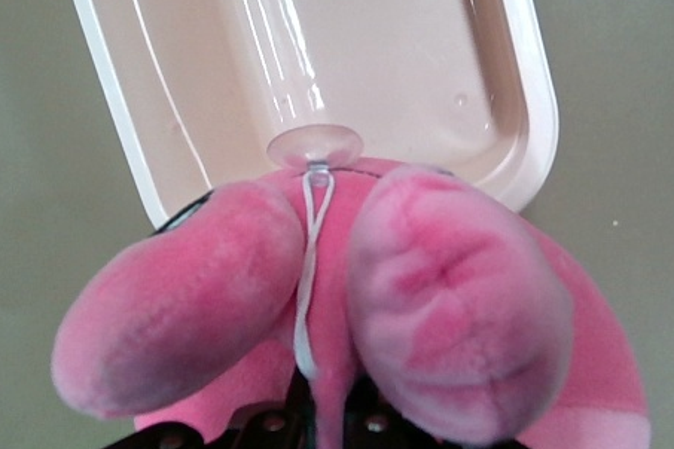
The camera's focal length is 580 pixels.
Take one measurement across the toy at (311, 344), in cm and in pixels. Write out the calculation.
Real span ≈ 12.2 cm
Opposite edges: (53, 363), (617, 323)
Span in the image = √((617 - 53)² + (363 - 323)²) = 565 px
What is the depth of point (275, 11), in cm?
43.4
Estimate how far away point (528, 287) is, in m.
0.110
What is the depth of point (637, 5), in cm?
38.0
